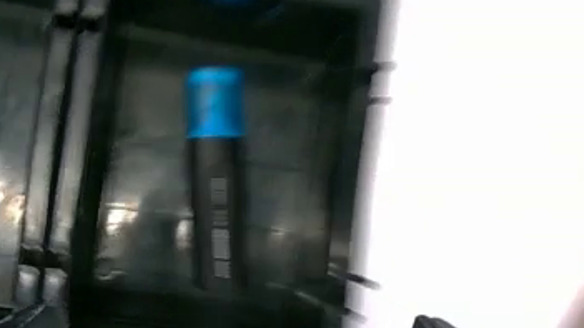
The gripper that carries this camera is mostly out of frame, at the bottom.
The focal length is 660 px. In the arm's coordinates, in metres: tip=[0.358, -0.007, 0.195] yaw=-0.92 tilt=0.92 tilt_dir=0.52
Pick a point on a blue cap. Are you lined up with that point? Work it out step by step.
Blue cap: at (215, 104)
Where the gripper would land if lowered vertically: (187, 297)
Gap right in the picture ~ 0.012 m
Gap up in the picture ~ 0.093 m
Picture right, in the arm's axes = (cos(yaw), sin(yaw)) = (cos(-0.92), sin(-0.92)) = (0.606, -0.796)
Picture up, in the arm's axes = (-sin(yaw), cos(yaw)) = (0.796, 0.606)
Move = gap right * picture right + gap up * picture up = 0.012 * (0.606, -0.796) + 0.093 * (0.796, 0.606) = (0.081, 0.047) m
Target = tip + move = (0.358, -0.007) + (0.081, 0.047) = (0.439, 0.040) m
Distance to move = sqrt(0.081**2 + 0.047**2) = 0.094 m
Lined up (within 0.02 m)? 0.094 >= 0.02, so no
